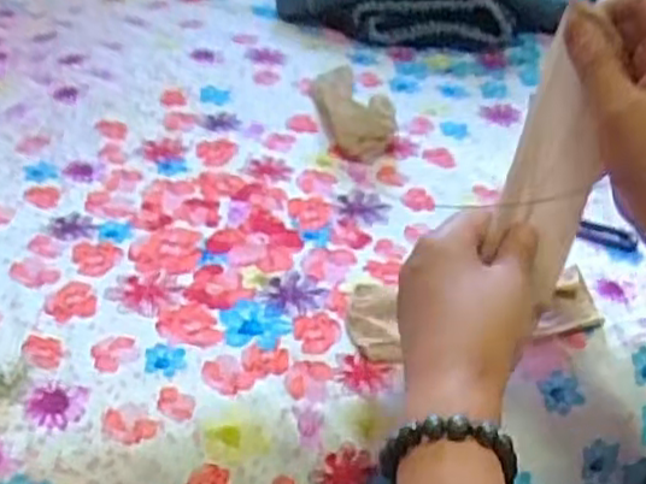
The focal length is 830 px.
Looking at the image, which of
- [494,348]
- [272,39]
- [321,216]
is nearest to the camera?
[494,348]

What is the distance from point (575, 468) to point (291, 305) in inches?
8.65

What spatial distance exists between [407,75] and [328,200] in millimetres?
208

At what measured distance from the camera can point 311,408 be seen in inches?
20.45

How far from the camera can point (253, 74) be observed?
2.565 ft

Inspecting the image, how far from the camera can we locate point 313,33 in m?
0.844

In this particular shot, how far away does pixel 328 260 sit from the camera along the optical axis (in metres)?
0.604

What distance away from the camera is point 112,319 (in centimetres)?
54.5

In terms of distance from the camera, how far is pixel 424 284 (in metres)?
0.410

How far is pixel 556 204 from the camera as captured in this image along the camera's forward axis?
1.469 feet

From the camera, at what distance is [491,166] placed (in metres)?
0.718

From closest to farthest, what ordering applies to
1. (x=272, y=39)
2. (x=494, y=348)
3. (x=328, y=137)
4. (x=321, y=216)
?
(x=494, y=348) < (x=321, y=216) < (x=328, y=137) < (x=272, y=39)

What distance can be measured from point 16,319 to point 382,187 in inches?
11.60

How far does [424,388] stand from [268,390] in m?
0.161

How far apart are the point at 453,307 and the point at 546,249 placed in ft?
0.305

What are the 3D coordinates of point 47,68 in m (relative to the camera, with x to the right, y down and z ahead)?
(-0.253, -0.160, 0.775)

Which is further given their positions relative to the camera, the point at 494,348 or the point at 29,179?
the point at 29,179

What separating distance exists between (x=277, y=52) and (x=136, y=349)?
0.377 metres

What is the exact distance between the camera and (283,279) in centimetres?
58.8

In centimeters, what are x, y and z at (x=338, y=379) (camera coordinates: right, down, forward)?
(1.0, 8.9, 53.5)

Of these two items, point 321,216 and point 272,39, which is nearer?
point 321,216

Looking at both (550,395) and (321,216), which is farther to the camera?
(321,216)

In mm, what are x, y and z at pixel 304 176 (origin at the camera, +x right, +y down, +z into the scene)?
(-15, -53, 675)
